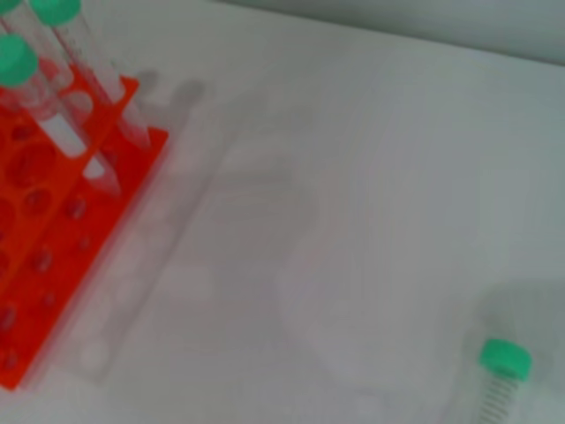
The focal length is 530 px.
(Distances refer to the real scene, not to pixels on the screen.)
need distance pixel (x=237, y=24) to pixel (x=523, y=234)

24.6 centimetres.

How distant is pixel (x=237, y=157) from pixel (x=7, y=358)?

16.7 centimetres.

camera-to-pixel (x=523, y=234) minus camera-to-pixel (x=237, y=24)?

-11.3 centimetres.

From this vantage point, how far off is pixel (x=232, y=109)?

35.4 centimetres.

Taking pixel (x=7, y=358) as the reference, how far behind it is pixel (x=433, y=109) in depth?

4.8 centimetres.

